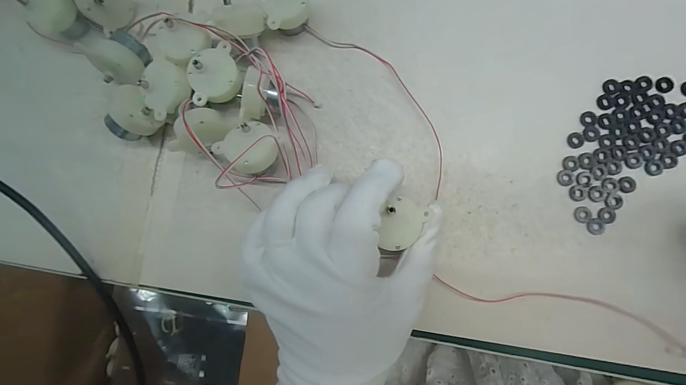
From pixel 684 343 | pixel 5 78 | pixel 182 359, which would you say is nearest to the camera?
pixel 684 343

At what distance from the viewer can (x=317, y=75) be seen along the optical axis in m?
0.22

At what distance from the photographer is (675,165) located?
20.3cm

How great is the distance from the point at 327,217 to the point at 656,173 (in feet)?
0.71

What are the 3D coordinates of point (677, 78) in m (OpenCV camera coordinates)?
(0.224, -0.076, 0.208)

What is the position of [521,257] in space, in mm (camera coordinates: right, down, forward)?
(115, 42, 202)

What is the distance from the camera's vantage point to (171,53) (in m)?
0.20

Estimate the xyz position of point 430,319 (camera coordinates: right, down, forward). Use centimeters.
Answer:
(5.5, 8.1, 19.8)

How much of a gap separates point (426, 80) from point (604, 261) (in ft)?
0.54

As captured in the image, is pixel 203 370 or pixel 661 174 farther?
pixel 203 370

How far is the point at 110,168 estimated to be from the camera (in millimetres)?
224

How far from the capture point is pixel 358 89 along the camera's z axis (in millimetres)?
222

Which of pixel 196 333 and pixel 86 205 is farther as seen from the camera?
pixel 196 333

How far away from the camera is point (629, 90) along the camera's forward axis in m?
0.21

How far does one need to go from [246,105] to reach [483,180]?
16.4cm

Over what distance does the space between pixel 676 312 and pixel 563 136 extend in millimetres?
127

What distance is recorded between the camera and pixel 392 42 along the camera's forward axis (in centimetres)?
22.5

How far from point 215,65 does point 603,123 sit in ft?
0.85

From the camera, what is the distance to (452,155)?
8.39 inches

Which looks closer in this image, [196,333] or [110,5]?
[110,5]

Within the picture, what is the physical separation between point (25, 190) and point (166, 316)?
0.41 metres

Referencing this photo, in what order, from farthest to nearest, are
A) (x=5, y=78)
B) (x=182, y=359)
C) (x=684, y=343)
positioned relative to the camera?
(x=182, y=359), (x=5, y=78), (x=684, y=343)

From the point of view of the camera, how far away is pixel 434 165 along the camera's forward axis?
0.701ft
